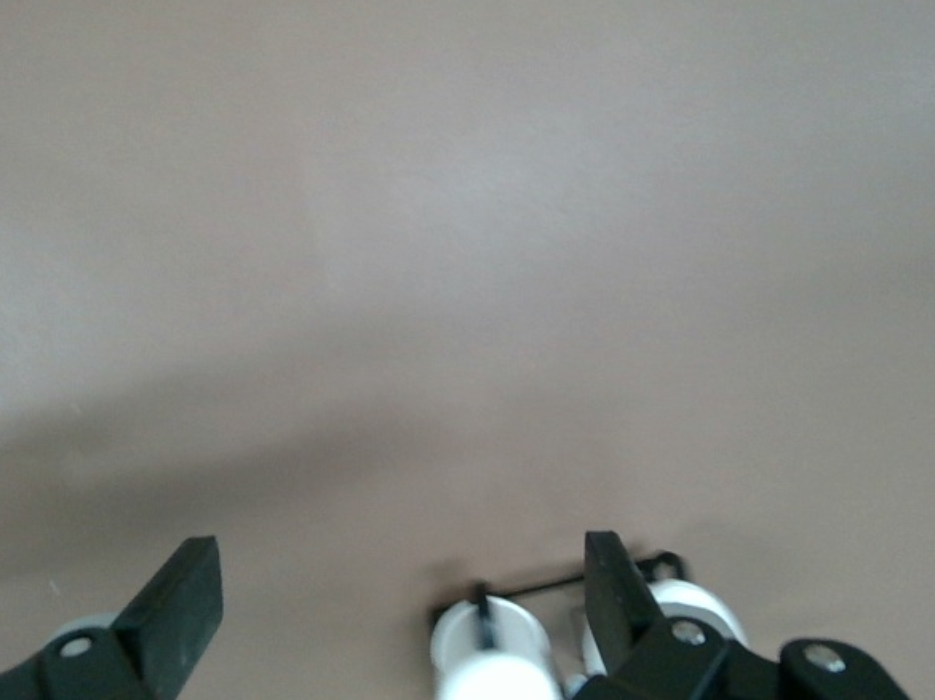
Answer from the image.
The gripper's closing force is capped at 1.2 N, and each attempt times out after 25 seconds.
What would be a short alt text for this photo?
Black gripper fingers over a plain beige-grey surface
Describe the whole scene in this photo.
A smooth beige-grey surface fills most of the view, with a soft bright sheen and a blurry shadow on the left. Black gripper fingers come in from the bottom edge. Between and behind them are white rounded objects with thin black parts attached.
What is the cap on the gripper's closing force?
The closing force is capped at 1.2 N.
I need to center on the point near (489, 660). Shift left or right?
Right.
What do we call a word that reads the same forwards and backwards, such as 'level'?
A word that reads the same in both directions is called a palindrome.
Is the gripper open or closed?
The gripper is open, with a wide gap between its fingers.
